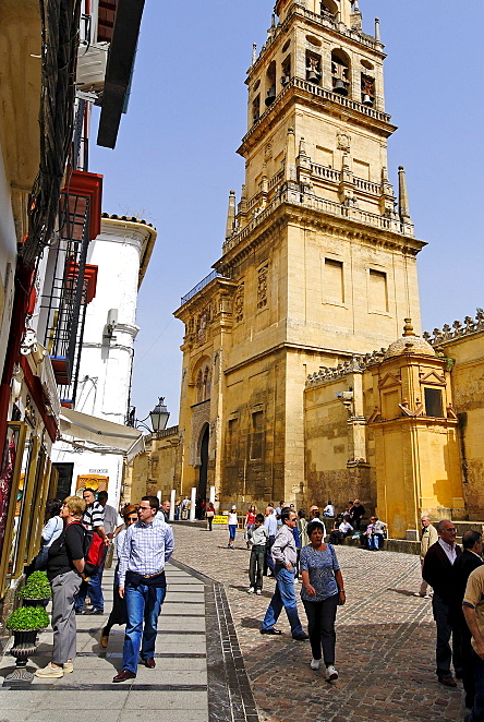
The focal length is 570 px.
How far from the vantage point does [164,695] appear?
502cm

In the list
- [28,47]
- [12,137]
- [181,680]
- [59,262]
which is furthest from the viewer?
[59,262]

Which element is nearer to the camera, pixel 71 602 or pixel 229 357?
pixel 71 602

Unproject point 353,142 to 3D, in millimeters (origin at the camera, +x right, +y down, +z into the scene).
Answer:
(5992, -11710, 29462)

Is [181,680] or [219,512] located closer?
[181,680]

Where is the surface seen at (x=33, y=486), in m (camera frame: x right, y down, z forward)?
(-3.10, 1.85, 8.90)

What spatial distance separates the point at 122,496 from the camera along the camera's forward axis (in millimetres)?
20032

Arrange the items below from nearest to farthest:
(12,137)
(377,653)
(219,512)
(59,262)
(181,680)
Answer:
(12,137), (181,680), (377,653), (59,262), (219,512)

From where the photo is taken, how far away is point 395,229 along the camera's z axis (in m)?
27.5

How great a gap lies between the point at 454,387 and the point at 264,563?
8.97 meters

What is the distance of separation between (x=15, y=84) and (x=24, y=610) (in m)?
4.72

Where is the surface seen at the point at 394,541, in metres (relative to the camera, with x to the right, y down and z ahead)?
(4.10, 4.79, 15.48)

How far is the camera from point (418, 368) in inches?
647

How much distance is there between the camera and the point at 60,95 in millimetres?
3028

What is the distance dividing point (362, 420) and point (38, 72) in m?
17.3

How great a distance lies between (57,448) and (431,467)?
34.8 ft

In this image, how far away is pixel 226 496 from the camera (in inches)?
1065

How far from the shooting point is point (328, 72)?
100.0 ft

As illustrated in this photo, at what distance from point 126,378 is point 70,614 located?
13477 millimetres

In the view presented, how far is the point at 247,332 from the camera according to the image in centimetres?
2768

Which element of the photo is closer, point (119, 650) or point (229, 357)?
point (119, 650)

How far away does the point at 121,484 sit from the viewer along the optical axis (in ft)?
60.7

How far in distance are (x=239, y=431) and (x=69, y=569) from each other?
836 inches
